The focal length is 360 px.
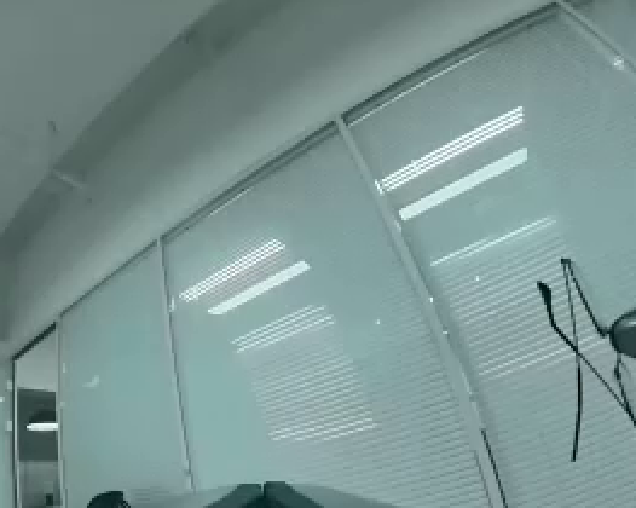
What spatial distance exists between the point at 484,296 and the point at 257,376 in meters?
0.867

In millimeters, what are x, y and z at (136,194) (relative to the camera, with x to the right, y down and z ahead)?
(-1152, -414, 2193)

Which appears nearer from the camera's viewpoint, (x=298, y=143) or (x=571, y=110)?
(x=571, y=110)

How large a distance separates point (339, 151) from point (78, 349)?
1938 millimetres

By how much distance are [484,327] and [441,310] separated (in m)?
0.146

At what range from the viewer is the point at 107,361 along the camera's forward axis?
1.771 meters

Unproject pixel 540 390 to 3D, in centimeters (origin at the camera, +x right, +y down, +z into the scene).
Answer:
(65.3, 36.7, 93.9)

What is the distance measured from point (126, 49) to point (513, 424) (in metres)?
2.693

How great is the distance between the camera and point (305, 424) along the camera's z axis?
3.893ft

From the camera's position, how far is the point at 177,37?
2064 millimetres

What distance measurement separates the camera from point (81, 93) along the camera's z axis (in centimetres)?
208.8

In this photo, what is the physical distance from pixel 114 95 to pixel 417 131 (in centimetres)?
197.5

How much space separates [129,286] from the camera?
75.52 inches

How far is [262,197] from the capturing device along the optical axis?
1.705 metres

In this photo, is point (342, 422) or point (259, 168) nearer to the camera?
point (342, 422)

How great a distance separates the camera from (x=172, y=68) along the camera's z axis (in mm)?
2335

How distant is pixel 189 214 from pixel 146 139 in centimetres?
97.2

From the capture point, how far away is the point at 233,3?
213.0 centimetres

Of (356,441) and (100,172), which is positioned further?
(100,172)

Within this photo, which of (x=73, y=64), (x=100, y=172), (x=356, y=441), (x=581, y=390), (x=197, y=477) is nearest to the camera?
(x=581, y=390)

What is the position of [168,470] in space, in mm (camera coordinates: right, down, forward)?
(-649, 945, 1330)

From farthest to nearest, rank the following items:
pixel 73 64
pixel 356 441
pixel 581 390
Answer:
pixel 73 64 → pixel 356 441 → pixel 581 390

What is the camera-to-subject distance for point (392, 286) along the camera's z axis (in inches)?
49.67
